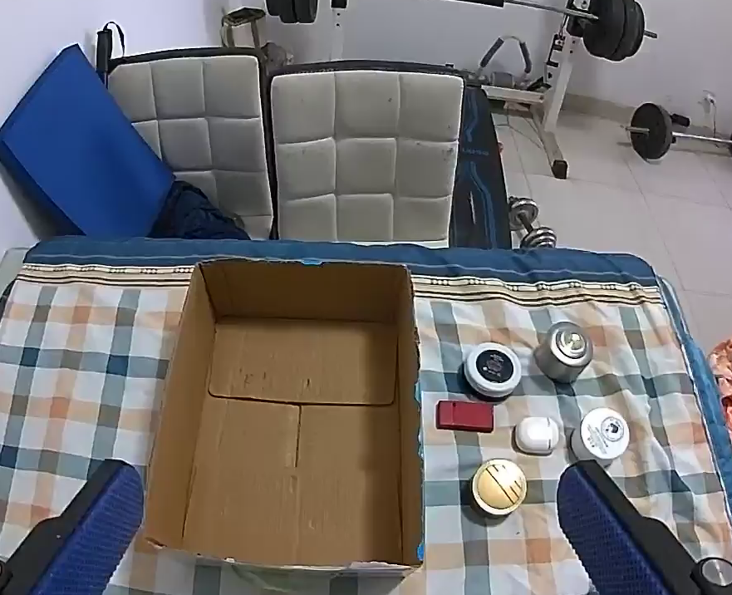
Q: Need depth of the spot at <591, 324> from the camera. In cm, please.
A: Approximately 68.4 cm.
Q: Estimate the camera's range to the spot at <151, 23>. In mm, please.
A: Roughly 1230 mm from the viewpoint.
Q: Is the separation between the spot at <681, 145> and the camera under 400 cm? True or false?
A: true
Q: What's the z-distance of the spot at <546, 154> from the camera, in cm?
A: 217.9 cm from the camera.
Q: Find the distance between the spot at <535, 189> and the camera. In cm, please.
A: Close to 201.3 cm.
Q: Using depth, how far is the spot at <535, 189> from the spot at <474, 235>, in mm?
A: Straight line: 529 mm.
